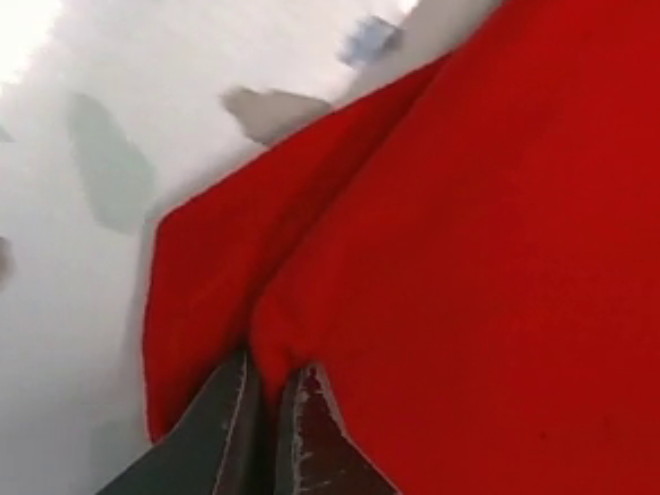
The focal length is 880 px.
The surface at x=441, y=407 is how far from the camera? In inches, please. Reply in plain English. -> The camera is separated from the surface at x=441, y=407 by 6.4 inches.
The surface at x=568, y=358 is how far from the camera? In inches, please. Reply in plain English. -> The camera is separated from the surface at x=568, y=358 by 6.6 inches.
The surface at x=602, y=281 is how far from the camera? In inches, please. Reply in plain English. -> The camera is separated from the surface at x=602, y=281 by 6.6 inches.
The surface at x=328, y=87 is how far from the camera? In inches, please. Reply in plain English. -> The camera is separated from the surface at x=328, y=87 by 6.1 inches.
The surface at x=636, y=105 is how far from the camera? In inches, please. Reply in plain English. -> The camera is separated from the surface at x=636, y=105 by 6.4 inches.
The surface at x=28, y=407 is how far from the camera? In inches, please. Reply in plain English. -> The camera is separated from the surface at x=28, y=407 by 5.7 inches.
